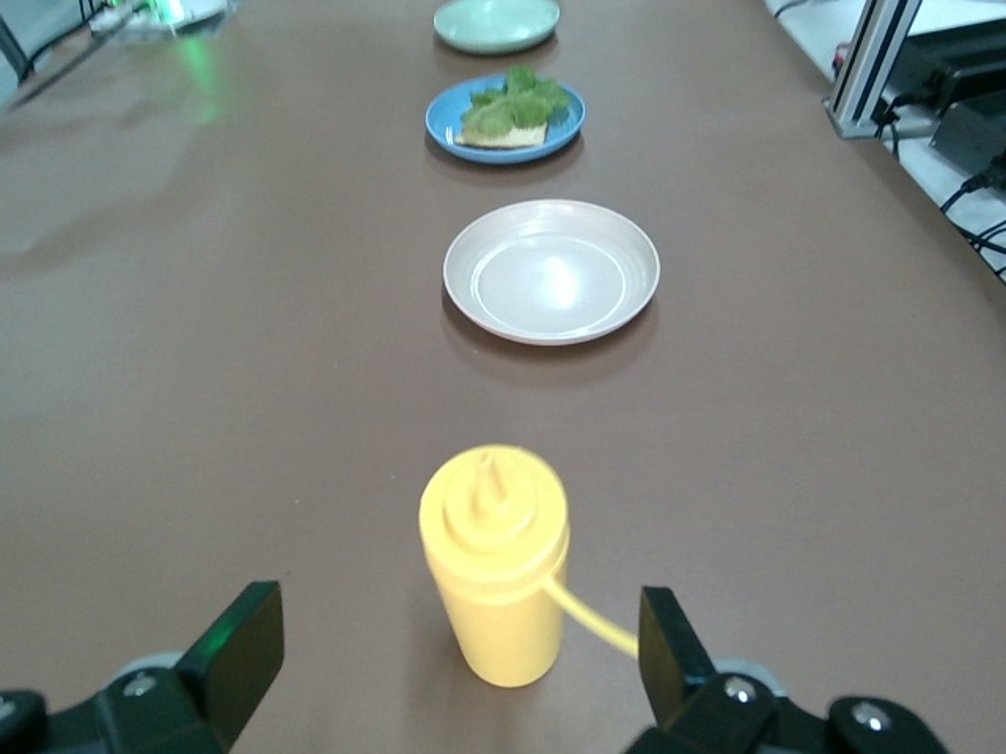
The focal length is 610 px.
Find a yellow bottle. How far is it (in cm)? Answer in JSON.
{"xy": [495, 567], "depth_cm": 23.1}
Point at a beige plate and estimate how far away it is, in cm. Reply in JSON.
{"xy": [550, 272], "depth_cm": 58.0}
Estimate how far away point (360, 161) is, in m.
0.743
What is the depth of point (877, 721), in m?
0.093
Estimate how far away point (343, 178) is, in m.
0.718
